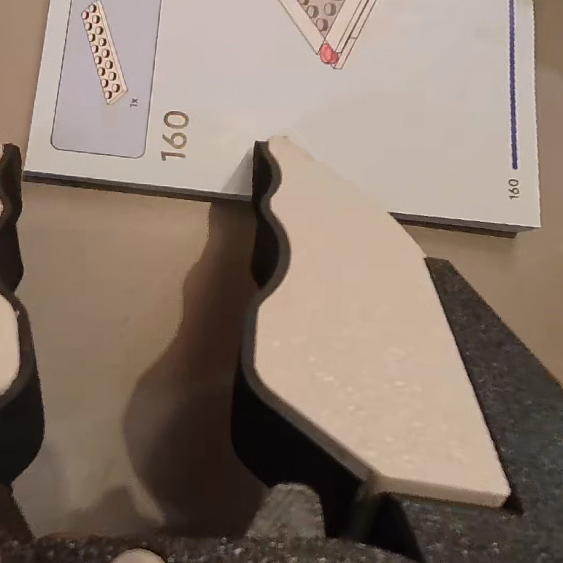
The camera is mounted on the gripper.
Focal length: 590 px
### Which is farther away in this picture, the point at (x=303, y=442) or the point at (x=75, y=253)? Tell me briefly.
Probably the point at (x=75, y=253).

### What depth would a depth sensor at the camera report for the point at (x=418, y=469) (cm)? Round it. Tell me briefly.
Estimated at 7 cm.

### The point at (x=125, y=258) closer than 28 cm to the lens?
Yes

